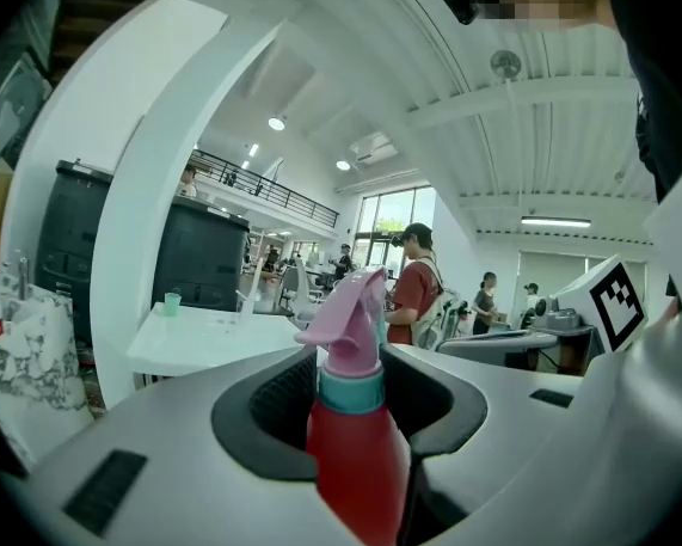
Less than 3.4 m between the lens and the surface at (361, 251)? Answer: No
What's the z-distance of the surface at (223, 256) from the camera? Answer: The photo places the surface at (223, 256) at a depth of 0.95 m.
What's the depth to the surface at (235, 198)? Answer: The surface at (235, 198) sits 4.65 m from the camera.
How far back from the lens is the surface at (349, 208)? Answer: Seen from the camera, the surface at (349, 208) lies at a depth of 7.35 m.
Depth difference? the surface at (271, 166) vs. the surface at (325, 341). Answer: The surface at (271, 166) is more remote from the camera than the surface at (325, 341) by 5.46 m.
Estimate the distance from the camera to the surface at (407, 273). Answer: From the viewpoint of this photo, the surface at (407, 273) is 0.99 m away.
